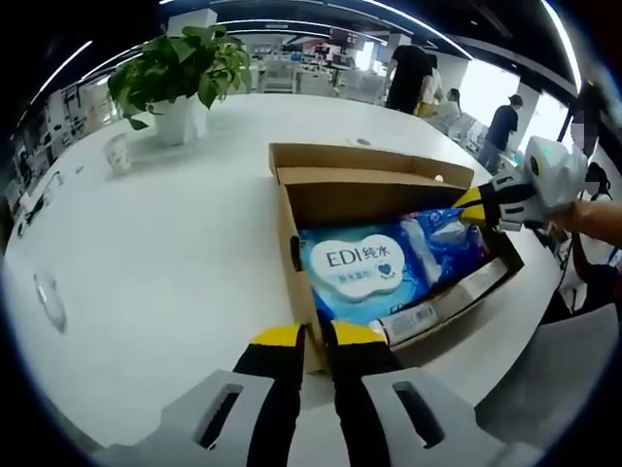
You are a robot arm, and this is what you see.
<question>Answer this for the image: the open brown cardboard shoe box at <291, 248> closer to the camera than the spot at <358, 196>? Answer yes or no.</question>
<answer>yes</answer>
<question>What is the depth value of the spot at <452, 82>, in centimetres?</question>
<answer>Estimated at 332.2cm.</answer>
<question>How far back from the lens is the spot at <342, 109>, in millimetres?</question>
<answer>Roughly 746mm from the viewpoint.</answer>
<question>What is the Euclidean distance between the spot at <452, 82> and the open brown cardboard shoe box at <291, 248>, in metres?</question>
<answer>Around 6.072m, point to point.</answer>
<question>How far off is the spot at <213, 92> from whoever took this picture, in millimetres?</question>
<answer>Somewhere near 288mm.</answer>
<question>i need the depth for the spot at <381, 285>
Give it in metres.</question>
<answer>Roughly 0.197m from the viewpoint.</answer>
